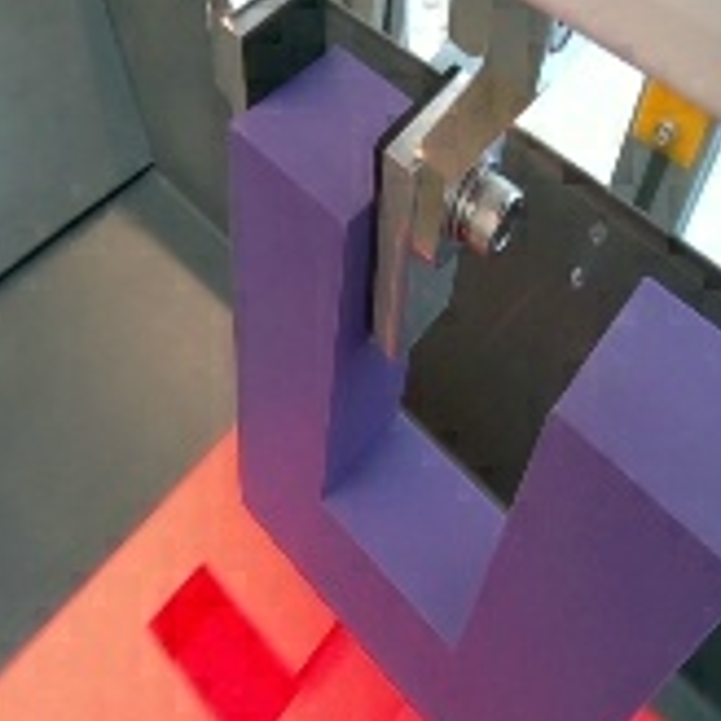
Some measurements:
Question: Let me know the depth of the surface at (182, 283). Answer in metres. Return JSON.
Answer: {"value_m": 0.481}

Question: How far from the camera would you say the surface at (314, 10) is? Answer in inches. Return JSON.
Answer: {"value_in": 5.6}

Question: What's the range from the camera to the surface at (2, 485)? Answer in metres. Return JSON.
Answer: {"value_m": 0.389}

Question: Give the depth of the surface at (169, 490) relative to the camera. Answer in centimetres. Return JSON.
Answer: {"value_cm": 39.9}

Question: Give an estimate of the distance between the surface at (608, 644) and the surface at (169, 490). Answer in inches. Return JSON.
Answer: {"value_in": 12.6}

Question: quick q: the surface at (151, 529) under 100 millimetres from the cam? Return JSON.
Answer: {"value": false}

